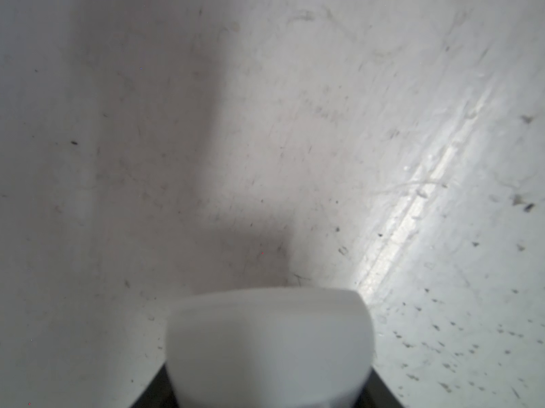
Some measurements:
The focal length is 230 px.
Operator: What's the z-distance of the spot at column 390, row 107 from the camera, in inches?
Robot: 3 inches or so.
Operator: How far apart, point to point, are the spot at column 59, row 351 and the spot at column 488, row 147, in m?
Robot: Estimated: 0.25 meters.
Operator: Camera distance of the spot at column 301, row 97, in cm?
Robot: The depth is 8 centimeters.
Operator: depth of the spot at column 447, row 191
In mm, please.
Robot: 86 millimeters from the camera.
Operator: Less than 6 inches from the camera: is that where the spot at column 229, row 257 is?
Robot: yes
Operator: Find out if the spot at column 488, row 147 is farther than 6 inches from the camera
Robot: no
